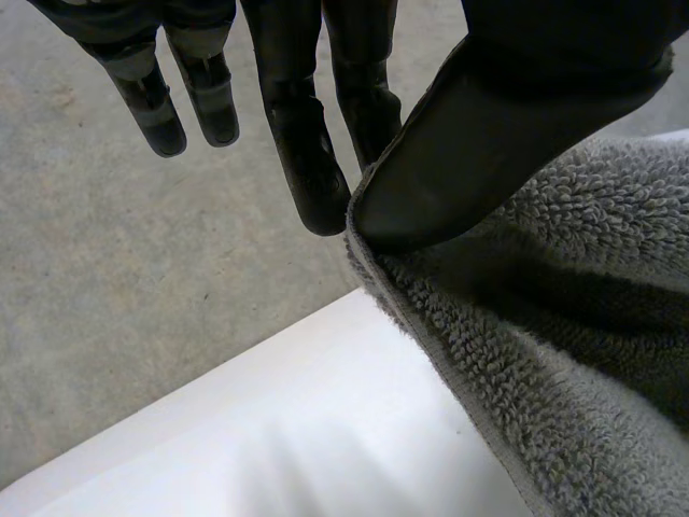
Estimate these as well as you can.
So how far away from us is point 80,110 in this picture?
Close to 0.538 m.
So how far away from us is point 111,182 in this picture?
Close to 0.556 m.
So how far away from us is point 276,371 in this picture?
Close to 0.520 m.
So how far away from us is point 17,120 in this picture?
Close to 0.516 m.
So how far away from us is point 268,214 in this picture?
Close to 0.635 m.
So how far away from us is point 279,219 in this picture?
Close to 0.641 m.
